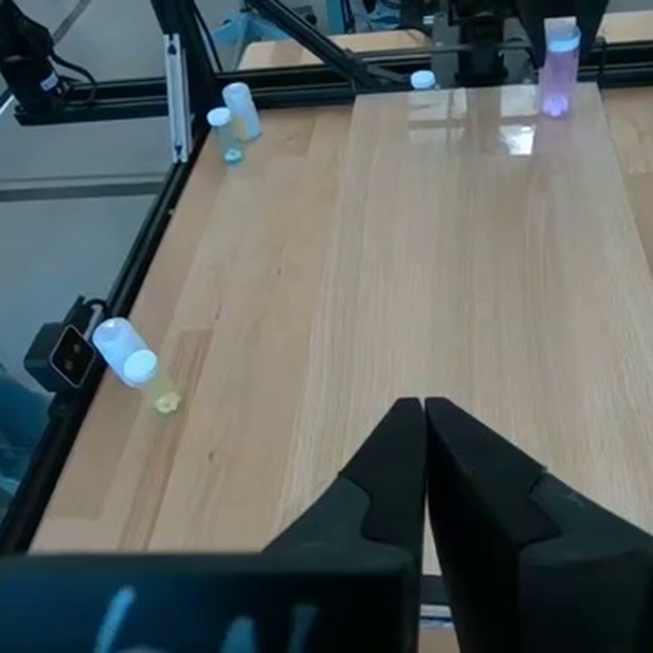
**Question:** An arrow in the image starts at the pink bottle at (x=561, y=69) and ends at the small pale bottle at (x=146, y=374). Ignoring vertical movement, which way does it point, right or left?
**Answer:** left

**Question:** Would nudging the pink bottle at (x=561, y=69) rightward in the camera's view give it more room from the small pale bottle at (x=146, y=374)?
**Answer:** yes

